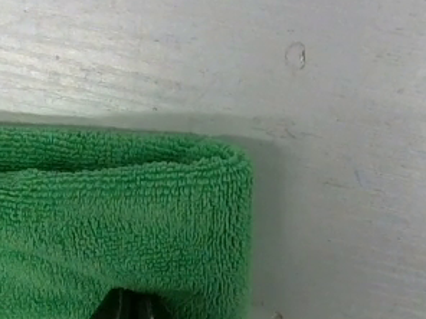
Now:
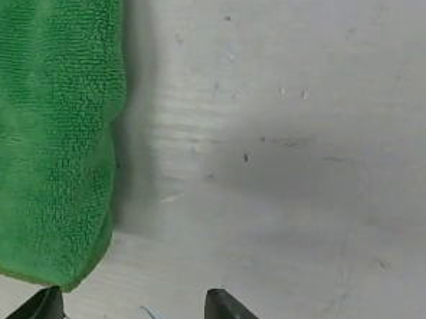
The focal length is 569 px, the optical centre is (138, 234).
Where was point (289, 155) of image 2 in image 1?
out of view
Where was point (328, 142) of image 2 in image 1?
out of view
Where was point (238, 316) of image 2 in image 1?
on the gripper
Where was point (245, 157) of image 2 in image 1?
out of view
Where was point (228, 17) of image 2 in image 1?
out of view
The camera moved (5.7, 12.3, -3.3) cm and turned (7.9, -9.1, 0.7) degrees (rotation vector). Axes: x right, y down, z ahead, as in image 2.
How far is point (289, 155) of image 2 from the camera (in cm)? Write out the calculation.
Match in image 1: out of view, so can't triangulate
Depth ≈ 17.3 cm
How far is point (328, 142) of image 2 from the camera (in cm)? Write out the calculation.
Match in image 1: out of view, so can't triangulate
Depth ≈ 16.7 cm
